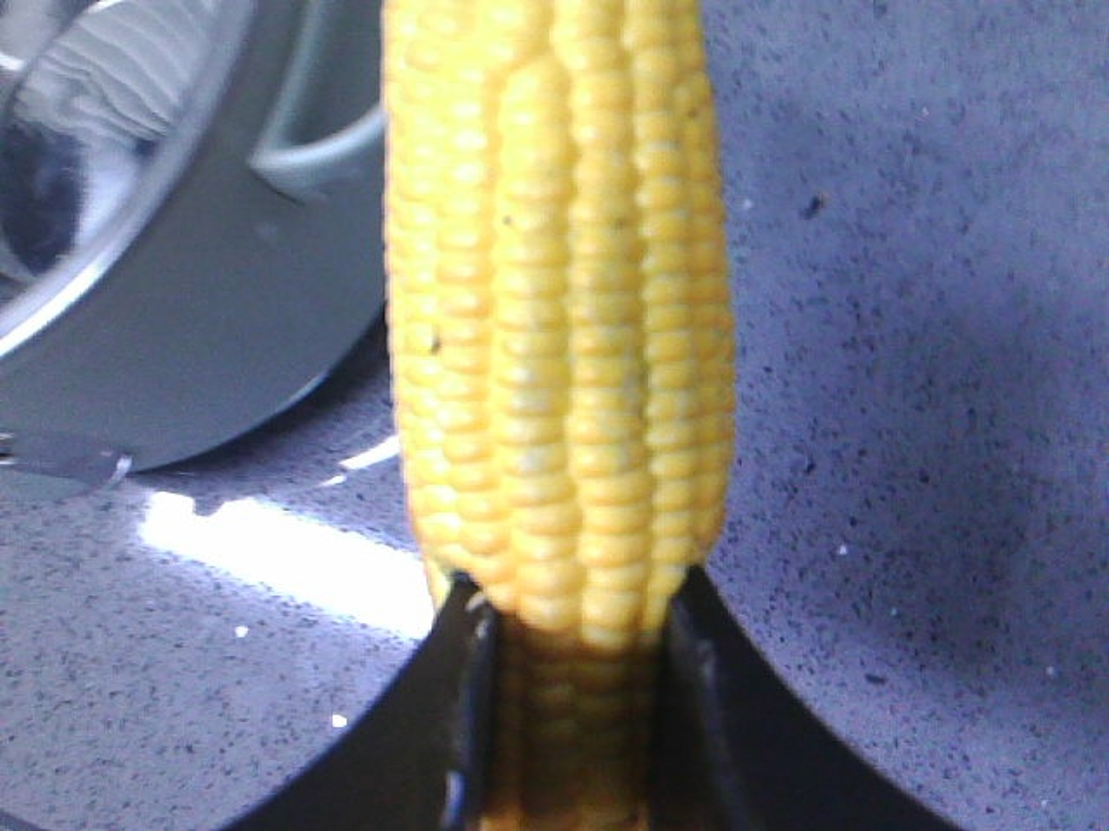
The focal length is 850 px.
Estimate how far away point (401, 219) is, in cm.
9.7
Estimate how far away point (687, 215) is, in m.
0.09
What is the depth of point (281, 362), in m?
0.26
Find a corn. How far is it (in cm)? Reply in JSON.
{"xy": [560, 312], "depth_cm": 9.0}
